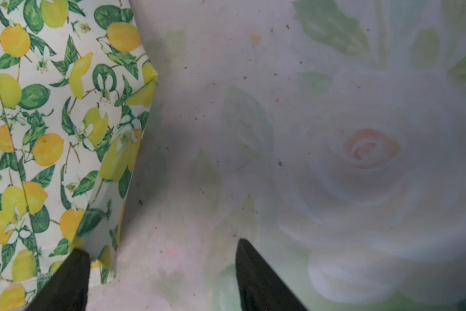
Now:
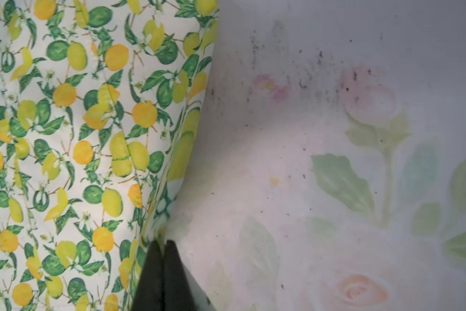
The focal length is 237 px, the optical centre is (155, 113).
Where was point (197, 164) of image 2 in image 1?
[164, 37]
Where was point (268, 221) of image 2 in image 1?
[254, 87]
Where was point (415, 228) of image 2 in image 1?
[416, 61]
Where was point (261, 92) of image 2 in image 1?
out of view
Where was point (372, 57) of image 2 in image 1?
out of view
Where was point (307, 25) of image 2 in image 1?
out of view
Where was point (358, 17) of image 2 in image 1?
out of view
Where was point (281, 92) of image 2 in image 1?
out of view
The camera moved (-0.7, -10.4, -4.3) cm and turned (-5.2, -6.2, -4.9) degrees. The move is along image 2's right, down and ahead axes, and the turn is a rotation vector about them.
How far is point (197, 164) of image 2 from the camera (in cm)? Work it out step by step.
In image 1: (164, 37)
Lens distortion: small, but non-square pixels can throw off triangulation
Depth ≈ 20.3 cm
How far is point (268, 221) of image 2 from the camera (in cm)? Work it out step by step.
In image 1: (254, 87)
Lens distortion: small, but non-square pixels can throw off triangulation
Depth ≈ 19.1 cm
